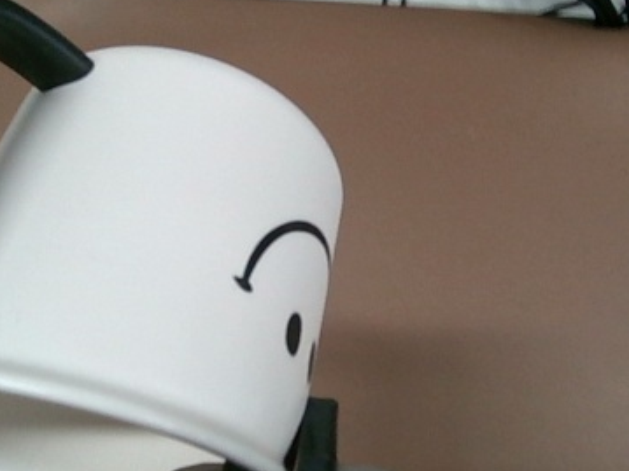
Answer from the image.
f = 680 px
the spot at (282, 48) depth from viewpoint (mm)	537
depth to the spot at (188, 205) (mm)	122
the spot at (386, 203) depth estimate (mm)	501
camera-to-spot at (261, 268) distance (mm)	128
